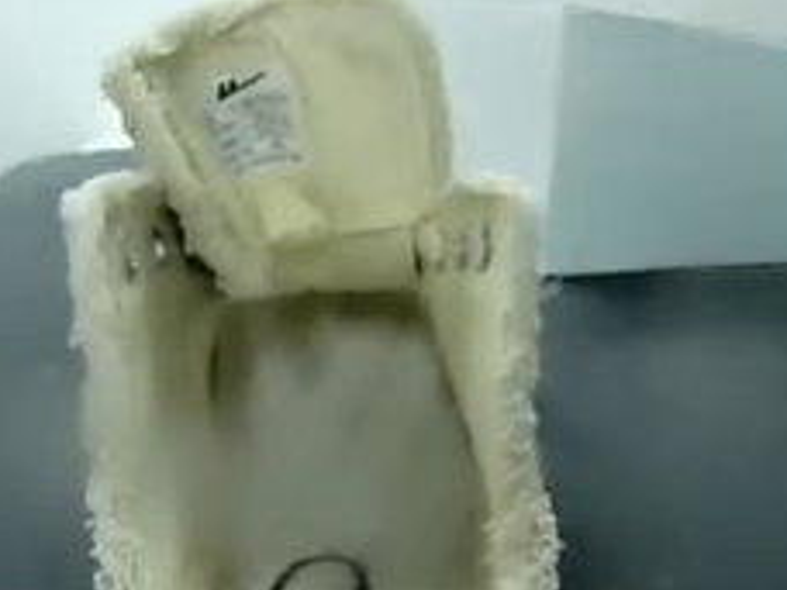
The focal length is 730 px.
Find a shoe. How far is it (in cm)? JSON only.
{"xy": [315, 546], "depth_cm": 17.7}
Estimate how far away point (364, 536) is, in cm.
17.9
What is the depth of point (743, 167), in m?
0.357
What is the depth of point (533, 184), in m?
0.365
